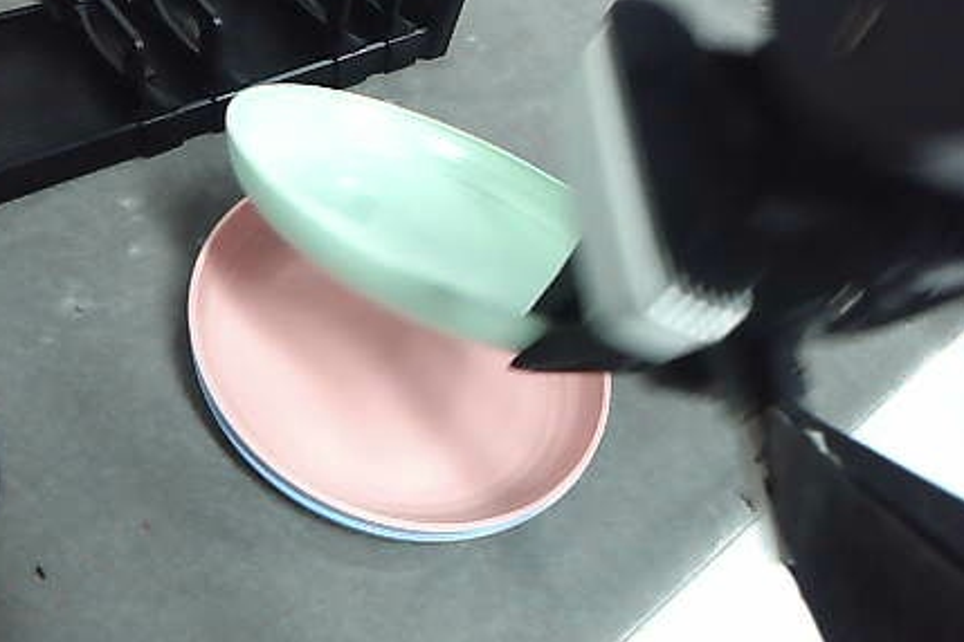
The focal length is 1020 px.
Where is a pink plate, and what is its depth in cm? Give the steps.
Pixel: (403, 425)
Edge pixels: (189, 307), (565, 489)
Size in pixels = sqrt((565 - 189)**2 + (489 - 307)**2) = 418 px
Actual size ~ 18.2 cm
Distance from the camera = focal length * actual size / size in pixels = 1020 * 18.2 / 418 = 44.4 cm
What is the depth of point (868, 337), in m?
0.585
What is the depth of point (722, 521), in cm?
48.1
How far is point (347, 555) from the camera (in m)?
0.428
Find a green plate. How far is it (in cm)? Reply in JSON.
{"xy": [448, 230], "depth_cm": 43.2}
